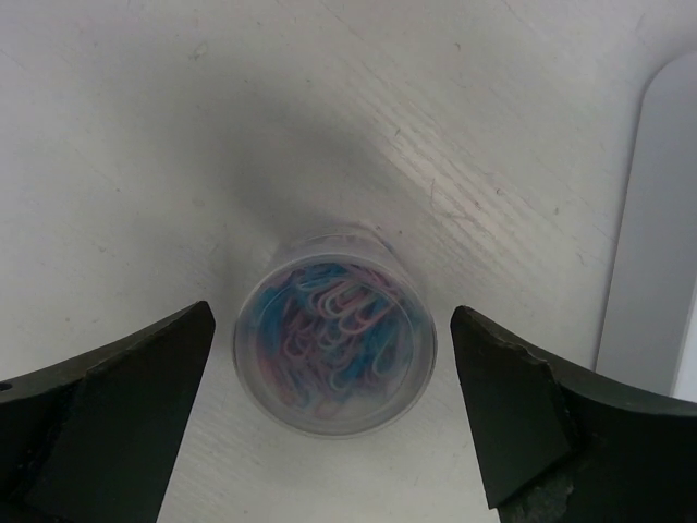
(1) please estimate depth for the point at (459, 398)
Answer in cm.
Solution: 18.5
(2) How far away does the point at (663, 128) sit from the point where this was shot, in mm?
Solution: 143
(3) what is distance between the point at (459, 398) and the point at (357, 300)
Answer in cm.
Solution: 8.7
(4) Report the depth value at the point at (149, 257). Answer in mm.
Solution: 168
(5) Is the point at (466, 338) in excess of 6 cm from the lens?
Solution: yes
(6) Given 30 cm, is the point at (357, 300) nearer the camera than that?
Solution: yes
